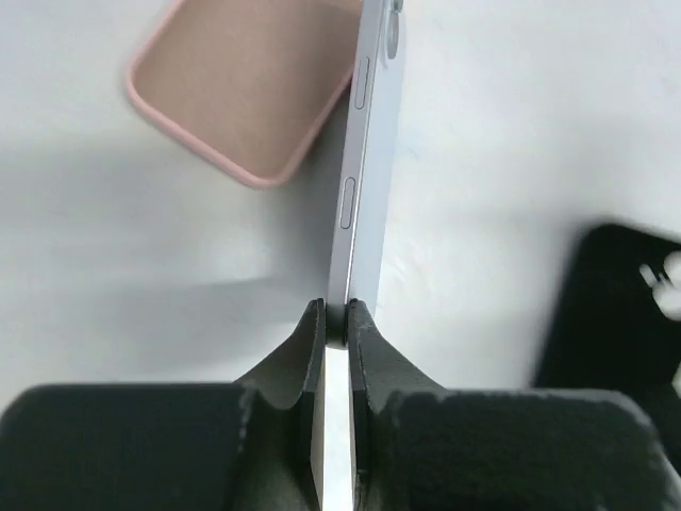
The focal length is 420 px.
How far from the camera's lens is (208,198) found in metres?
0.177

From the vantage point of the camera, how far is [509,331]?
231 mm

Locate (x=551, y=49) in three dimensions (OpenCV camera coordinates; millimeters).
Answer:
(118, -120, 234)

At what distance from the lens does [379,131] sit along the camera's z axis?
149 millimetres

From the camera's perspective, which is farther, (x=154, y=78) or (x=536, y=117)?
(x=536, y=117)

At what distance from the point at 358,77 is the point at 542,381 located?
0.200 m

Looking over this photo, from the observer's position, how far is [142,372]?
0.561ft

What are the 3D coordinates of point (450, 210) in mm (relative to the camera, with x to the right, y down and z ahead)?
(56, -27, 216)

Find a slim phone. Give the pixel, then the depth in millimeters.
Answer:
[367, 160], 136 millimeters

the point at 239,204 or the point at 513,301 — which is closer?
the point at 239,204

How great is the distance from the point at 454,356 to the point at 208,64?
182 millimetres

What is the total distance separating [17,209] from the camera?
155 mm

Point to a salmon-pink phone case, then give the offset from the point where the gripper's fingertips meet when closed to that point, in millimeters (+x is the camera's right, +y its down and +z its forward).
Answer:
(250,85), offset (-38, -94, 31)

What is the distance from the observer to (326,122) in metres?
0.193

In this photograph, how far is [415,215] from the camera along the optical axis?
0.687 feet

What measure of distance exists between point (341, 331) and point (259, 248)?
70 mm

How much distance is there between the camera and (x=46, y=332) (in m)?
0.159

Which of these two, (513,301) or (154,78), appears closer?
(154,78)

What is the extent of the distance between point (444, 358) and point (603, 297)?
0.115m
